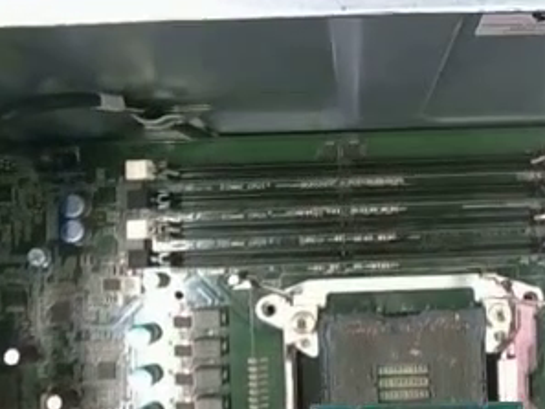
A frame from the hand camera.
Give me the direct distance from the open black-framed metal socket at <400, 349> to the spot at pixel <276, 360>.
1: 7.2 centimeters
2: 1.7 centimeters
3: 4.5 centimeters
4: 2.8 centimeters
3
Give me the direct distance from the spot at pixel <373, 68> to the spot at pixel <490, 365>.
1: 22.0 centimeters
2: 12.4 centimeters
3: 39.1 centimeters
2
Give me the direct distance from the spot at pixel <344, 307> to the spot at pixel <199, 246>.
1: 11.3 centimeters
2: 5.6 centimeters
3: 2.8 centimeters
2
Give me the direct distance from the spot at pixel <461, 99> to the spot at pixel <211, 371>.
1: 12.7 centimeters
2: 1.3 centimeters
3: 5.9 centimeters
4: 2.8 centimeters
1
